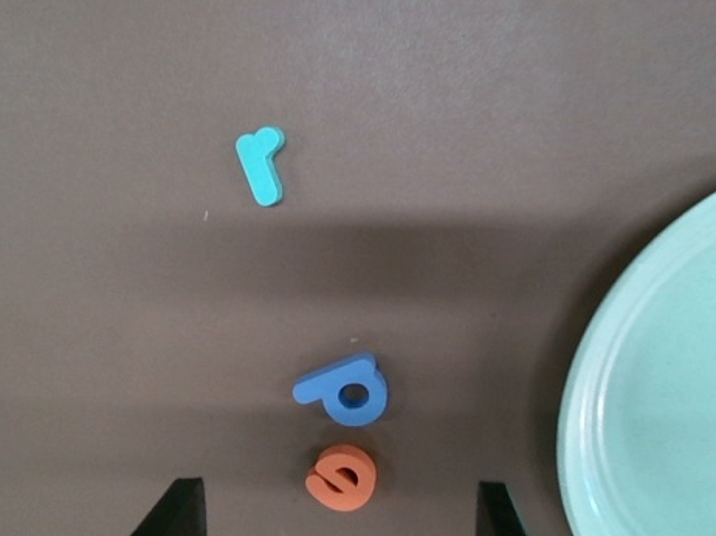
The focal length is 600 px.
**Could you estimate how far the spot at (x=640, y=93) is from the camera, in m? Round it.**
0.20 m

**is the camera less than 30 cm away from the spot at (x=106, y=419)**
yes

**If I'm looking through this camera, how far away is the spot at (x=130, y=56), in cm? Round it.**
22 cm

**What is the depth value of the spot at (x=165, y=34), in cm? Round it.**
22 cm

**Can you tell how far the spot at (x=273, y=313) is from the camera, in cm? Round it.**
23 cm

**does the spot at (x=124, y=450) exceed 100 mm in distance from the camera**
yes

